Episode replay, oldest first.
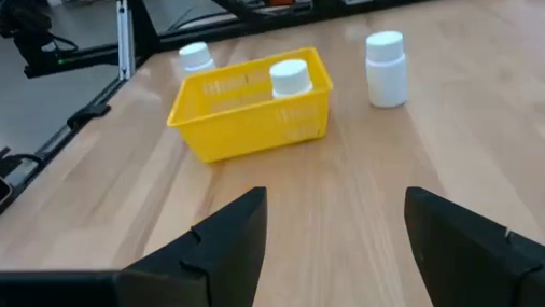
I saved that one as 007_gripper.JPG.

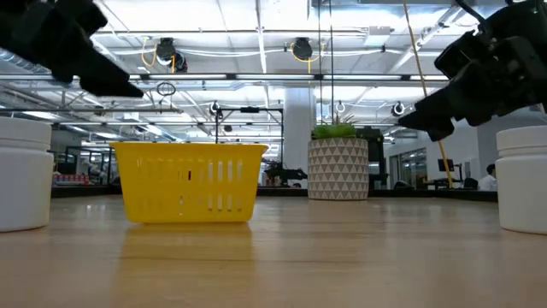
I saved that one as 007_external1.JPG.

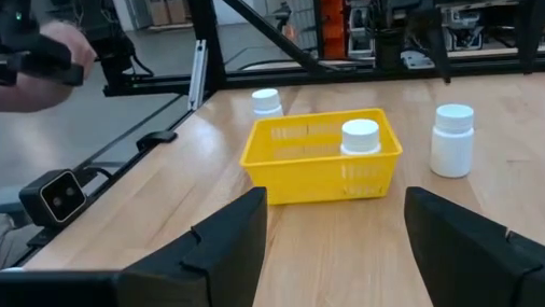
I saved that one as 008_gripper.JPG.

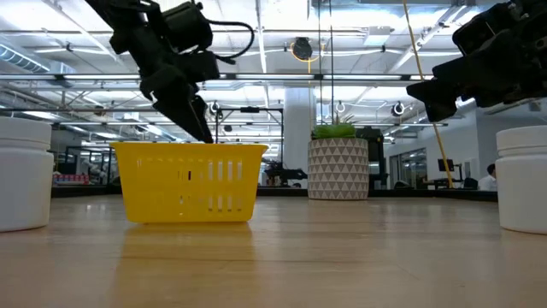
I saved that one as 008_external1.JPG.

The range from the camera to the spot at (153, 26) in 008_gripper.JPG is 508.9 centimetres.
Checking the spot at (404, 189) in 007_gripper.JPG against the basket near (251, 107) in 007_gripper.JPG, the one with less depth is the spot at (404, 189) in 007_gripper.JPG.
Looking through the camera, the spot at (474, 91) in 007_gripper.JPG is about 34.7 centimetres away.
